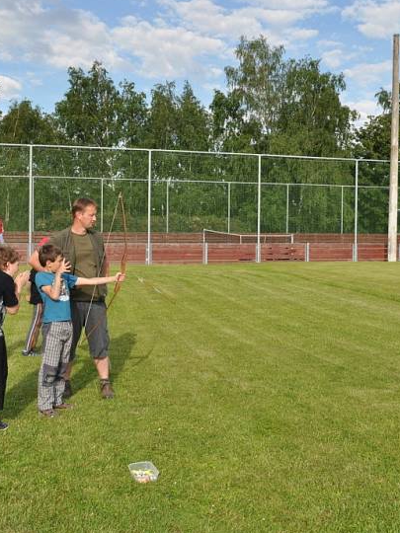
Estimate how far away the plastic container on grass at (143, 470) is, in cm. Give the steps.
Edge pixels: (129, 471), (159, 471)
Actual size: about 20.8 cm
Size in the image = 159 - 129 = 30 px
Focal length: about 640 px
Depth = focal length * actual size / size in the image = 640 * 20.8 / 30 = 443.7 cm
